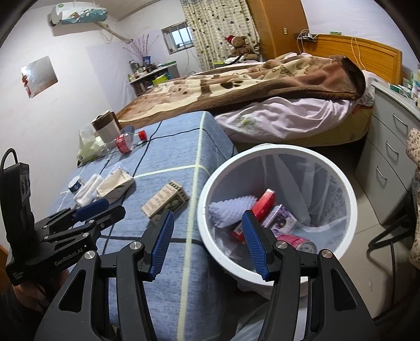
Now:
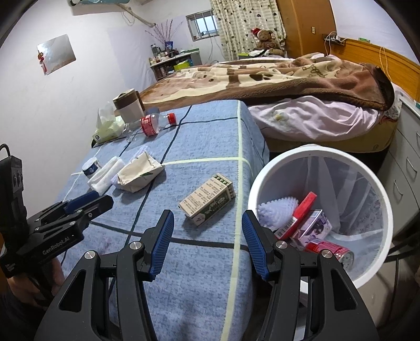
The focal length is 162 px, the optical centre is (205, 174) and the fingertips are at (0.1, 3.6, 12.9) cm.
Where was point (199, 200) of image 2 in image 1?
[156, 203]
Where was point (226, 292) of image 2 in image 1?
[180, 280]
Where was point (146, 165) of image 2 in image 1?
[121, 179]
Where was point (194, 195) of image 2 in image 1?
[152, 200]
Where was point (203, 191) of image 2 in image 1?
[159, 196]
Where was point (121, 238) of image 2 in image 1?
[101, 242]
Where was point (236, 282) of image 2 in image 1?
[188, 271]
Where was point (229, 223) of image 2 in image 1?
[182, 222]
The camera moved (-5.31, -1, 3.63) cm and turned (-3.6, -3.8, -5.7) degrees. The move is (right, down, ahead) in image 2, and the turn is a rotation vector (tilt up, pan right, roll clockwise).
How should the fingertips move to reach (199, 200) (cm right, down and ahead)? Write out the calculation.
In image 1: (156, 203)
Lens distortion: too large to triangulate
Depth by eye: about 19.7 cm
Right of the camera = (x - centre x) * depth / focal length = (199 - 205) * 19.7 / 162 = -0.7 cm
Down from the camera = (y - centre y) * depth / focal length = (200 - 174) * 19.7 / 162 = 3.2 cm
From the fingertips = (right, down, depth) - fingertips = (-0.7, 3.2, 19.7) - (0.1, 3.6, 12.9) = (-0.8, -0.4, 6.8) cm
Would the fingertips close on that exact spot? no
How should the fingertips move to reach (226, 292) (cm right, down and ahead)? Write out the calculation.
In image 1: (180, 280)
Lens distortion: too large to triangulate
Depth by eye: about 13.6 cm
Right of the camera: about 2.2 cm
Down from the camera: about 12.4 cm
From the fingertips = (right, down, depth) - fingertips = (2.2, 12.4, 13.6) - (0.1, 3.6, 12.9) = (2.1, 8.8, 0.7) cm
Would the fingertips close on that exact spot? no
